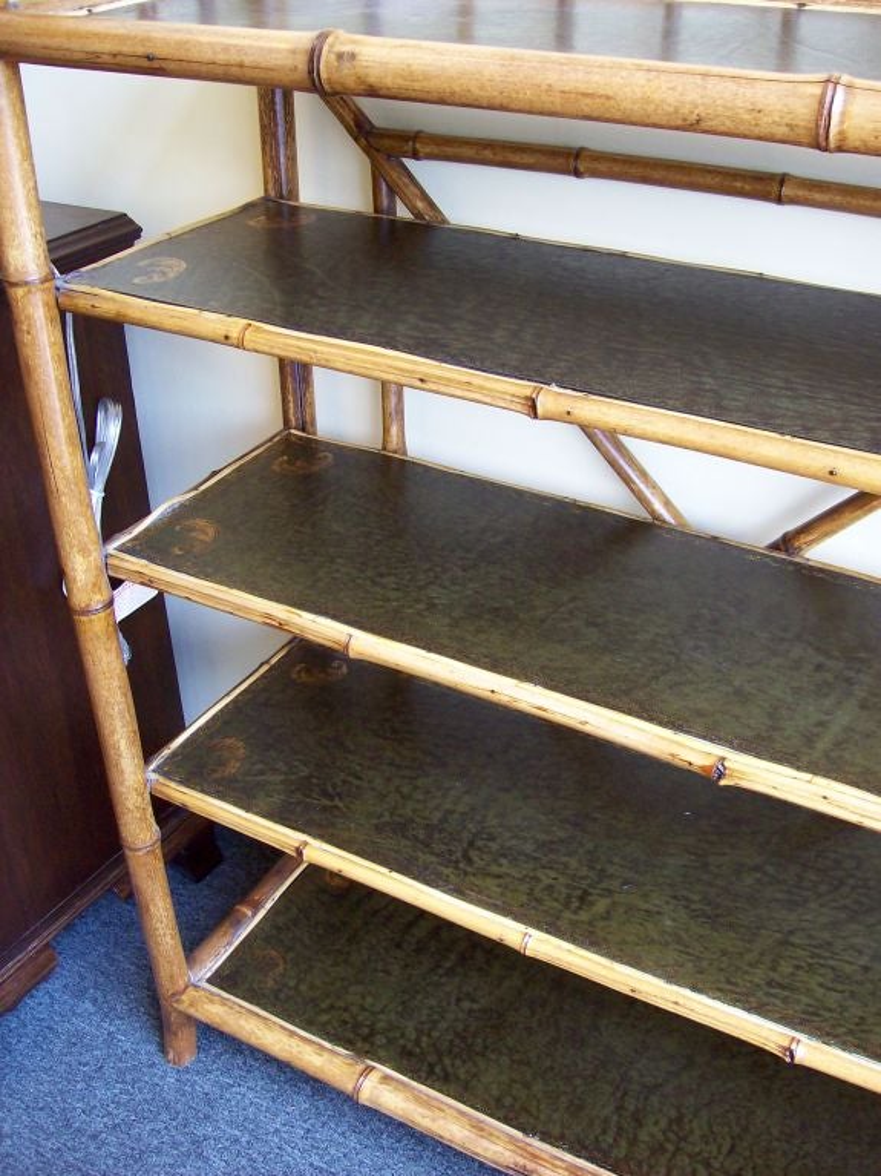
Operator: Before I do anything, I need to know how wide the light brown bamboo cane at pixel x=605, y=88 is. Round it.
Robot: 4 cm.
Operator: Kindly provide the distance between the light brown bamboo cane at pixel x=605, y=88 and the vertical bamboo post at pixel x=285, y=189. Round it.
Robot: 60 cm.
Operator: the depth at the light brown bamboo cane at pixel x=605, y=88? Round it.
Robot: 118 cm.
